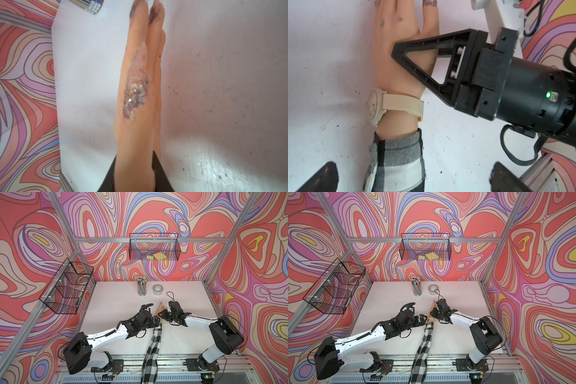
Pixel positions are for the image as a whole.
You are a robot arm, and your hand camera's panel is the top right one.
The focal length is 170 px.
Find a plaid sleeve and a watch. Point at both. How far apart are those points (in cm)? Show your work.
Plaid sleeve: pixel (396, 178), depth ≈ 16.1 cm
Watch: pixel (398, 104), depth ≈ 17.1 cm
Gap across the image ≈ 6.5 cm
Depth gap = 17.1 − 16.1 = 1.0 cm
Distance = √(gap across the image² + depth gap²) = √(6.5² + 1.0²) = 6.6 cm
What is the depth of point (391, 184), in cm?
16.0
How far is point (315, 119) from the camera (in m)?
0.18
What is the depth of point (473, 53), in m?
0.15
